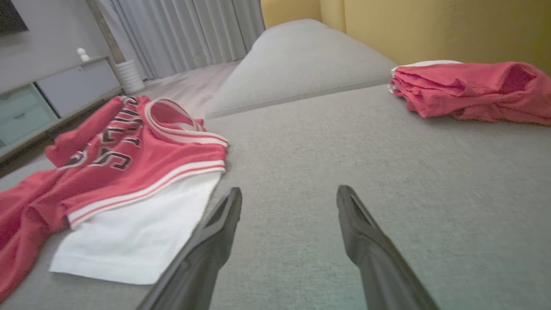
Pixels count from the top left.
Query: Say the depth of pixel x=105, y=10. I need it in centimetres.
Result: Estimated at 326.1 centimetres.
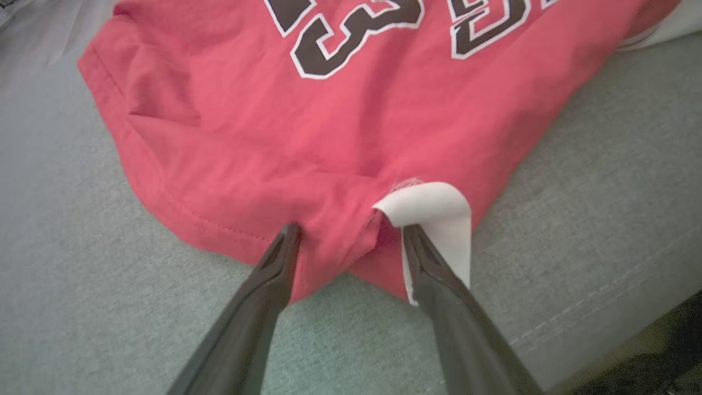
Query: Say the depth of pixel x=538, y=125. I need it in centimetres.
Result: Estimated at 11.0 centimetres.
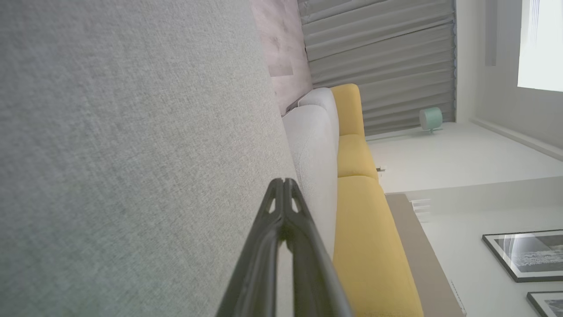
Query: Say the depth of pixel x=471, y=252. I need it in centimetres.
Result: Estimated at 148.5 centimetres.
